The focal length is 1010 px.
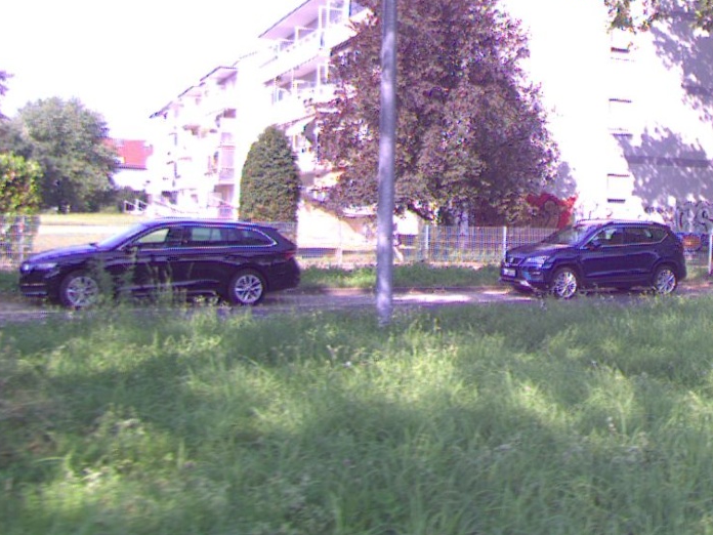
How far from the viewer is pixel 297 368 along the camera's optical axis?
23.4 feet

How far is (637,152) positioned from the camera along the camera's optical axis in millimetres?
37425

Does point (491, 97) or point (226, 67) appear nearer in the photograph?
point (491, 97)

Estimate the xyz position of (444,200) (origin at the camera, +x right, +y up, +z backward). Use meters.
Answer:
(2.65, 1.93, -30.17)

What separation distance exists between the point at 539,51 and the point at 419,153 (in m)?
10.1

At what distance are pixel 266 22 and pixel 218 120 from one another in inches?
715

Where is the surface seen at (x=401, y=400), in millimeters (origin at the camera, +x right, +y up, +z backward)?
(272, -727, -5852)

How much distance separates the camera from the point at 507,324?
9658 millimetres

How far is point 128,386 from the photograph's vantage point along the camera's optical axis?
6577 mm

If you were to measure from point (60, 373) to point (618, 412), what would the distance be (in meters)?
3.80

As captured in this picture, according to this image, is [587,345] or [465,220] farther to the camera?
[465,220]

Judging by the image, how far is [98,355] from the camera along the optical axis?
26.1ft

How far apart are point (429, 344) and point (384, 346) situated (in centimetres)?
58

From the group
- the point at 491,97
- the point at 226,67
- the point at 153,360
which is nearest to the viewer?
the point at 153,360

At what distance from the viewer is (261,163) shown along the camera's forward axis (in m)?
27.9

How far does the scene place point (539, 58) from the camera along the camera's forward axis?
1417 inches

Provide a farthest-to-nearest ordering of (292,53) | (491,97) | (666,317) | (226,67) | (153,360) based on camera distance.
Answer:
(226,67) → (292,53) → (491,97) → (666,317) → (153,360)

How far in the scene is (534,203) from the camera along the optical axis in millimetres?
36294

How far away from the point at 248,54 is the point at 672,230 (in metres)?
51.7

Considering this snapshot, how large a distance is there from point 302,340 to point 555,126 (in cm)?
2909

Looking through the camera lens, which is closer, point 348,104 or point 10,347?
point 10,347

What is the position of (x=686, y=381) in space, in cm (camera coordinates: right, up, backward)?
(229, -77, -677)

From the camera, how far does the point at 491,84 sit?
29.5 m
